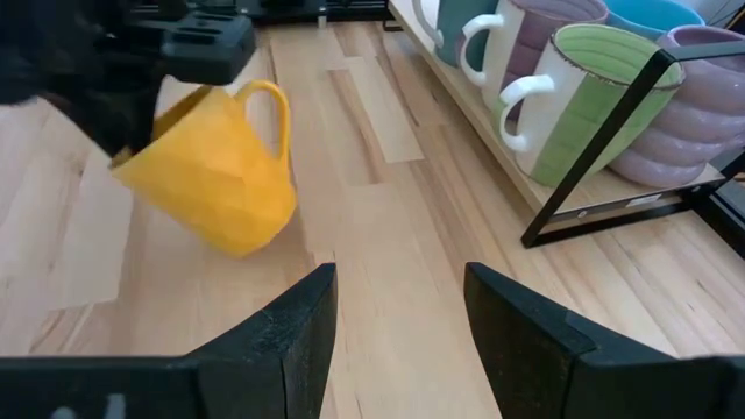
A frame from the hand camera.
Query: Approaching the green mug located at <596, 56> to sweep it apart from the yellow mug located at <207, 174>: come at it from the left or right, in camera terms? Return JSON.
Result: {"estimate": "left"}
Query: With pixel columns counted from the left edge, is the green mug located at <596, 56>'s column minus the centre column positive or negative? Return JSON.
Result: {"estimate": "positive"}
Query: Viewing this photo on a small screen that starts at the top and scrolls down, which of the yellow mug located at <207, 174> or the green mug located at <596, 56> comes into view first? Return JSON.
Result: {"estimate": "the green mug"}
